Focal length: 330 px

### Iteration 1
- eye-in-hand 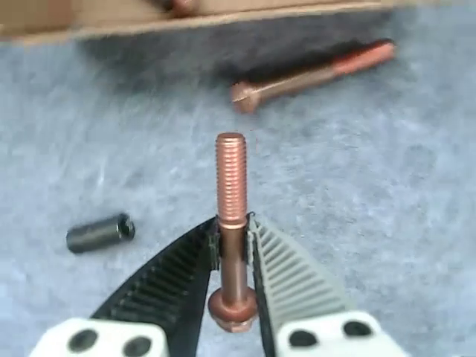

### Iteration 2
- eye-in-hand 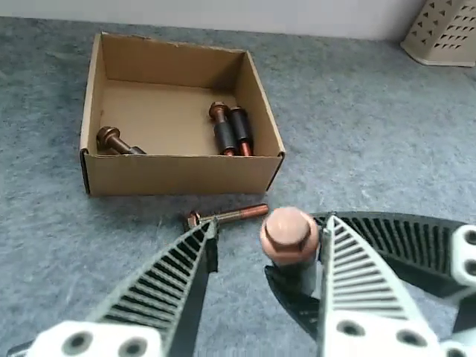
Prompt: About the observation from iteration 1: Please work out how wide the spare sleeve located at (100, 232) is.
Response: 0.6 in

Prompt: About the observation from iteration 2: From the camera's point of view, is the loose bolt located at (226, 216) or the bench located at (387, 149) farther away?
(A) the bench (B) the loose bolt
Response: A

